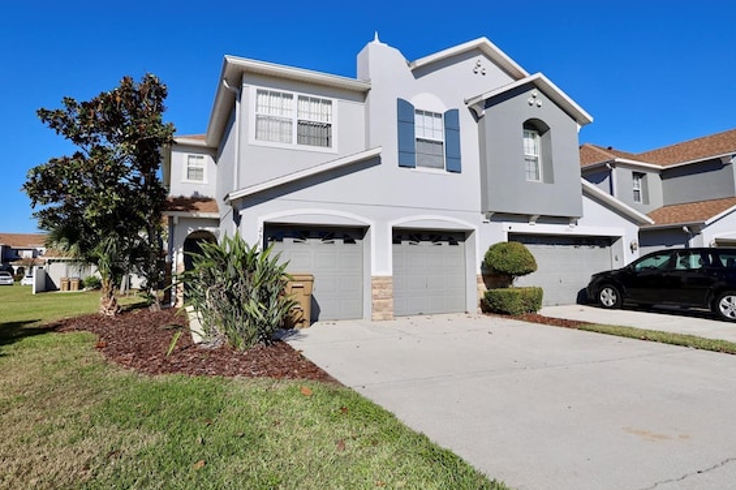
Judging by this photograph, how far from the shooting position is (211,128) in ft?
45.6

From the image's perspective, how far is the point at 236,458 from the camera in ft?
10.7

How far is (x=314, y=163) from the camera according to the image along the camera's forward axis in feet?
36.8

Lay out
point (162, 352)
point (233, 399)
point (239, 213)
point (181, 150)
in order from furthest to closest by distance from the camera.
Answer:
1. point (181, 150)
2. point (239, 213)
3. point (162, 352)
4. point (233, 399)

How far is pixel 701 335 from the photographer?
846 cm

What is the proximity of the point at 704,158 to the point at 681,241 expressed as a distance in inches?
189

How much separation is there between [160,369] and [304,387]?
2.25m

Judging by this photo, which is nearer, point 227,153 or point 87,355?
point 87,355

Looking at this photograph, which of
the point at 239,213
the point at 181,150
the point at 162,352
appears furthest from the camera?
the point at 181,150

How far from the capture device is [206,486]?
113 inches

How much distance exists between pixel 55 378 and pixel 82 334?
12.3 feet

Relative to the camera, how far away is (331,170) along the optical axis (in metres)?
10.5

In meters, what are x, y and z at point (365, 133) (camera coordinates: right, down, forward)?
(-0.07, -3.15, 11.71)

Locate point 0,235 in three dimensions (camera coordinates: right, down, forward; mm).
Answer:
(-52232, -1498, 60015)

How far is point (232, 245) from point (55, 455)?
4.05m

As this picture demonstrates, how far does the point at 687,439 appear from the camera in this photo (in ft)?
12.1

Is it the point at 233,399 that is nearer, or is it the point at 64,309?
the point at 233,399

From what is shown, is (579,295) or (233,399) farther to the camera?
(579,295)

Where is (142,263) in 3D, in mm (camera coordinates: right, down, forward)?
(-6239, 502, 11681)

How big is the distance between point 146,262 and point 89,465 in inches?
376

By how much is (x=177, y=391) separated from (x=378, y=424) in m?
2.42

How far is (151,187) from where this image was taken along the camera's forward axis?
1162cm

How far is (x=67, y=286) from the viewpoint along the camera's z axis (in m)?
28.7
